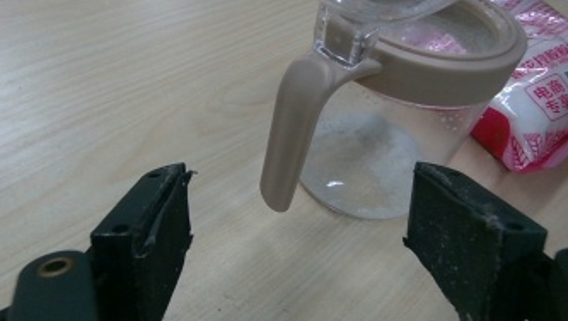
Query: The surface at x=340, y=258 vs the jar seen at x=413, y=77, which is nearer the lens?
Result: jar seen at x=413, y=77
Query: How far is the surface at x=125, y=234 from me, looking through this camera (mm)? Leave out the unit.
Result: 67
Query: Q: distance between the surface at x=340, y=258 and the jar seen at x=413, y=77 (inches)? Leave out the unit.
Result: 3.5
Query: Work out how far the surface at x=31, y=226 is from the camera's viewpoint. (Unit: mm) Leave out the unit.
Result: 162
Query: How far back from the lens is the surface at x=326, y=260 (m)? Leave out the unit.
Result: 0.171
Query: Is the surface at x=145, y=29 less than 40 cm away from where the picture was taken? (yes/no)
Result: yes
